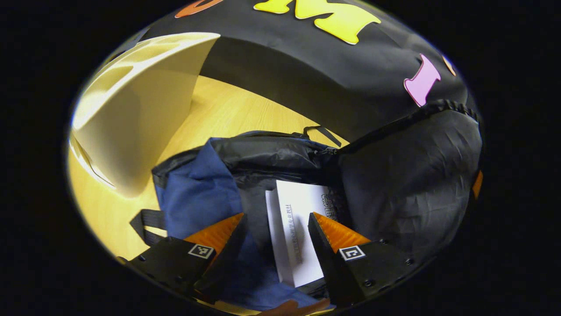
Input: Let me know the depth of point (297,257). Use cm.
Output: The depth is 11.9 centimetres.
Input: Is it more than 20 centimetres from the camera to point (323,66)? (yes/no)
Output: yes
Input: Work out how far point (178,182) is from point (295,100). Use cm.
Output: My estimate is 41.6 centimetres.
